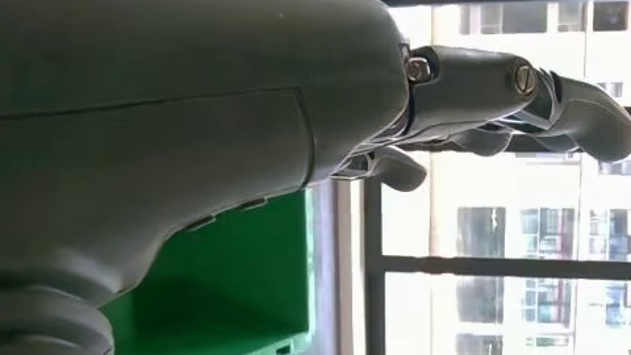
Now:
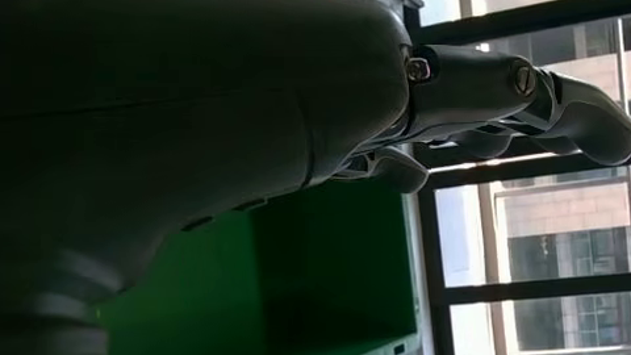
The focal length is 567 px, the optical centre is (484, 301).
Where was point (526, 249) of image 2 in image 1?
[475, 219]
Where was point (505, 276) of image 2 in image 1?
[449, 247]
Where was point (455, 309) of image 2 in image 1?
[391, 277]
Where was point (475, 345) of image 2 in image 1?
[409, 314]
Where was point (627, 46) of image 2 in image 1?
[597, 27]
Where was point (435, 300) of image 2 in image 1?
[371, 267]
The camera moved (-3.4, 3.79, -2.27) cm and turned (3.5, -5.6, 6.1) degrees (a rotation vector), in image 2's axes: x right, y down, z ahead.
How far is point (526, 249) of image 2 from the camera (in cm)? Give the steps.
In image 1: (475, 219)
Lens distortion: small
With the camera's turn undone = (475, 219) rotated by (-3.5, 5.6, -6.1) degrees = (523, 252)
Parallax in x = 523 - 526 = -3 px, too small to triangulate
Depth ≈ 261.2 cm
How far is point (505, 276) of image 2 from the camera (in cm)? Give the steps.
In image 1: (449, 247)
Lens distortion: small
With the camera's turn undone = (449, 247) rotated by (-3.5, 5.6, -6.1) degrees = (501, 283)
Parallax in y = 283 - 276 = 7 px, too small to triangulate
Depth ≈ 265.4 cm
